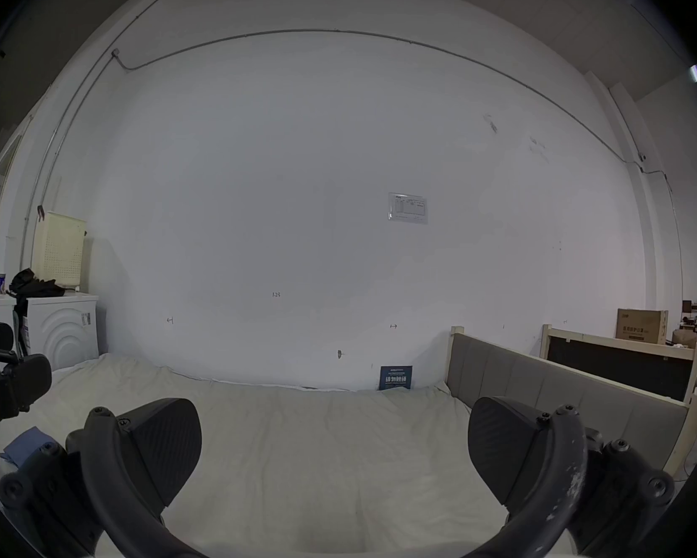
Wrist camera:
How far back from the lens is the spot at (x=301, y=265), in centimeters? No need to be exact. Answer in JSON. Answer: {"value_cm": 119}
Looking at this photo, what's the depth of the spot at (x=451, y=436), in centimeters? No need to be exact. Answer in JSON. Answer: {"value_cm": 65}
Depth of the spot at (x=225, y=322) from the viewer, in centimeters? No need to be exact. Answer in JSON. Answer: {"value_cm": 114}
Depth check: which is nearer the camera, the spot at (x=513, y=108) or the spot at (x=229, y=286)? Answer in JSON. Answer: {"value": "spot at (x=229, y=286)"}
